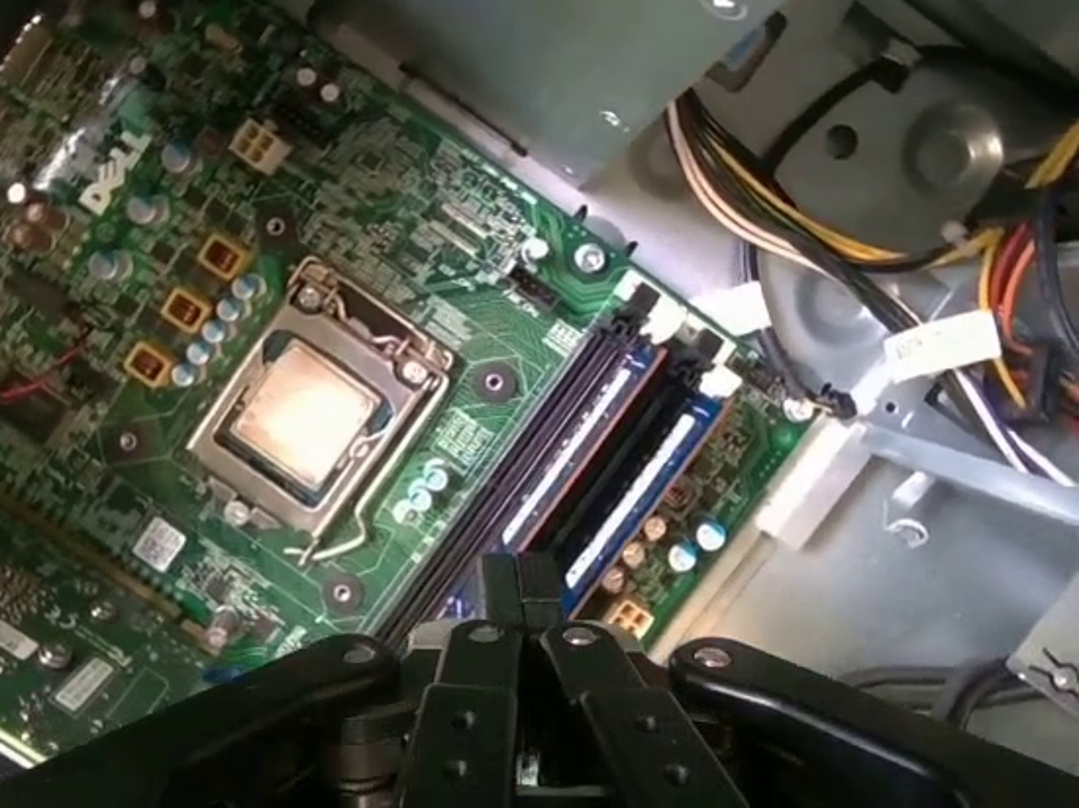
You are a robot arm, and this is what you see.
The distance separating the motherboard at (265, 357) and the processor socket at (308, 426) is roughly 22 millimeters.
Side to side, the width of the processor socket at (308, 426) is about 51 millimeters.
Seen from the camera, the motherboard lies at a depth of 215 millimeters.
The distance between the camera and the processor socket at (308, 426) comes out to 215 millimeters.
